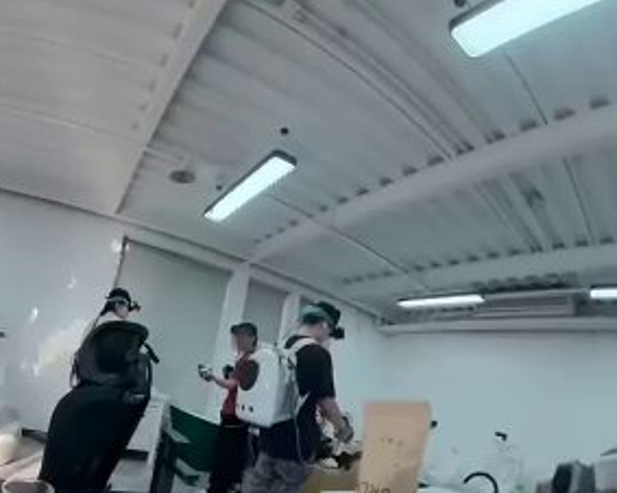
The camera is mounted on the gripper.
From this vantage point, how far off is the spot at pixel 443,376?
4.91 m

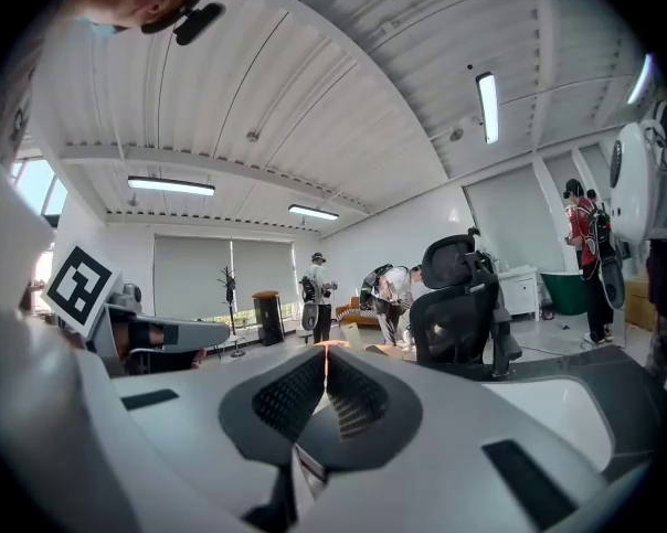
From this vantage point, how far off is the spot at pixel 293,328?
3.95 m

